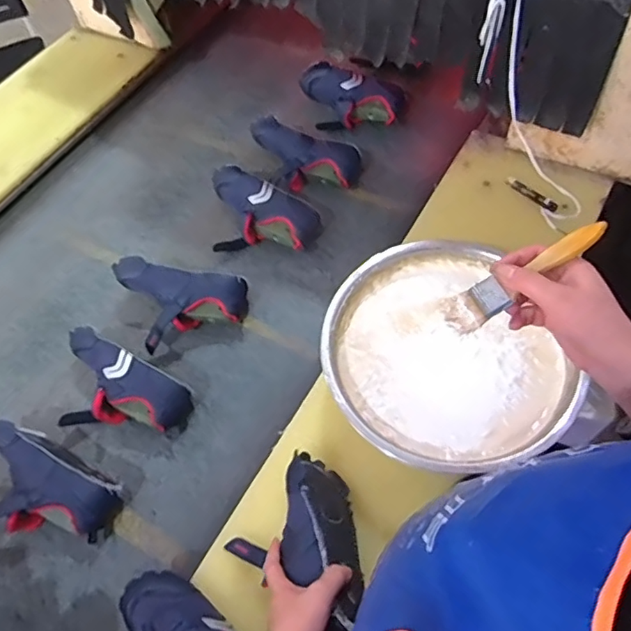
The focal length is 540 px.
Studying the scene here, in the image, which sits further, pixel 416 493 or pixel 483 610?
pixel 416 493

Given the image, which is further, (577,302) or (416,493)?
(416,493)

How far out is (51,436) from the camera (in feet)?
2.783

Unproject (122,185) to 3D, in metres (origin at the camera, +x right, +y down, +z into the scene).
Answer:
(-0.412, -0.277, 1.141)

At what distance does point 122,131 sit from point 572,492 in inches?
49.30

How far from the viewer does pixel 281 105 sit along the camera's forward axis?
47.60 inches

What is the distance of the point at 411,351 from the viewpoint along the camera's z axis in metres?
0.753

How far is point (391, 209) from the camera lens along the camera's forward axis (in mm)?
1022

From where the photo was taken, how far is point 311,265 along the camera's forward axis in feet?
3.199

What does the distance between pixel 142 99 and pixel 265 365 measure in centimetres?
80.1

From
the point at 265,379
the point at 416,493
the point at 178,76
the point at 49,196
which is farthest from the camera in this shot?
the point at 178,76

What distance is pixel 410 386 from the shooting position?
0.730m

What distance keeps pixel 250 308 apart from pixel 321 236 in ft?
0.631

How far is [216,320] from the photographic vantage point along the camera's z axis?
2.973ft

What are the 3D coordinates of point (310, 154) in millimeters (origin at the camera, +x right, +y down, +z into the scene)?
(-10, -310, 1029)

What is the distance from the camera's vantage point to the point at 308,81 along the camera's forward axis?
3.894 feet

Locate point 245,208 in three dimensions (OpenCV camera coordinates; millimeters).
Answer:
(-130, -199, 996)

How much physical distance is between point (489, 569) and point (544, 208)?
800 mm

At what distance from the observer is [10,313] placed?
3.191 ft

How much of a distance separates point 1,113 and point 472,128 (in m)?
1.010

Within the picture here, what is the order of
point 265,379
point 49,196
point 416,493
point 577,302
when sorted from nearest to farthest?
point 577,302, point 416,493, point 265,379, point 49,196

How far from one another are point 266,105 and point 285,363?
663 mm
